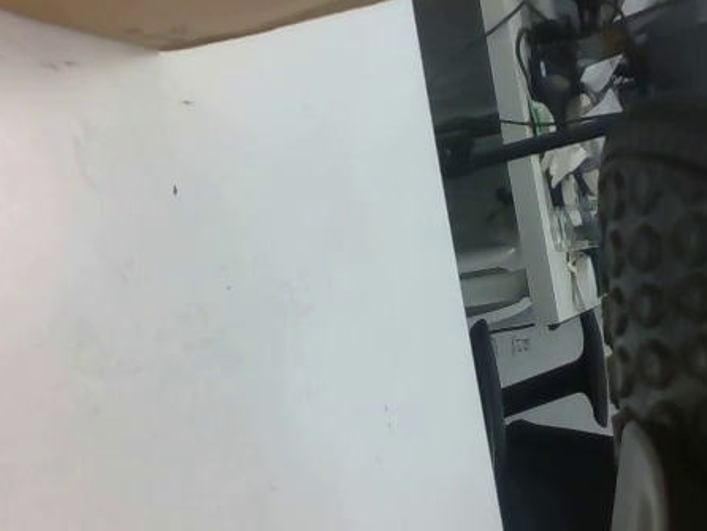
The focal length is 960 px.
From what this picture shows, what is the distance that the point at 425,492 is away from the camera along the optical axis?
63.3 cm

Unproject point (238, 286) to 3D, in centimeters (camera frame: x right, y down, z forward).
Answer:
(-5.4, 1.0, 45.2)

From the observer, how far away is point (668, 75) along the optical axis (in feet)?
6.138

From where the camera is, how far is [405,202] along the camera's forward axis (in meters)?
0.696

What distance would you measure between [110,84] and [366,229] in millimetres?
254

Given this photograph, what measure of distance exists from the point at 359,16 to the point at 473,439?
0.332 m

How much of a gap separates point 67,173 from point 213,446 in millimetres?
130

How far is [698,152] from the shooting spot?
0.359ft

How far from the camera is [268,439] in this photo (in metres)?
0.452

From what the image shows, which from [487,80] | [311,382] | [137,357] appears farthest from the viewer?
[487,80]

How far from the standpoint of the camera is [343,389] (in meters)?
0.539

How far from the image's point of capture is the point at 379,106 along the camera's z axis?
0.681 m

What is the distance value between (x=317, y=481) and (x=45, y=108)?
236 mm

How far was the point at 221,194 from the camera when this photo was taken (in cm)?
45.2

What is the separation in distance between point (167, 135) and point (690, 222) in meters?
0.335

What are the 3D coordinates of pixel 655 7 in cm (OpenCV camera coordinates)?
(57.5, -49.2, 184.0)

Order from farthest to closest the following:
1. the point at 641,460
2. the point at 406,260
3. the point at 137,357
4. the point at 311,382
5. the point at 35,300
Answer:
the point at 406,260, the point at 311,382, the point at 137,357, the point at 35,300, the point at 641,460

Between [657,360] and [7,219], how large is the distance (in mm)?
255

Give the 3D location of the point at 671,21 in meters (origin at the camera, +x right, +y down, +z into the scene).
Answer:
(0.627, -0.481, 1.904)

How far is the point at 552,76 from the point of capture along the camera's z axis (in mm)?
1453

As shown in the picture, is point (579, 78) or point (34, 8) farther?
point (579, 78)

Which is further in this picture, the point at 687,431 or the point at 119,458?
the point at 119,458

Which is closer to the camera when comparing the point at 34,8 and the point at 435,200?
the point at 34,8
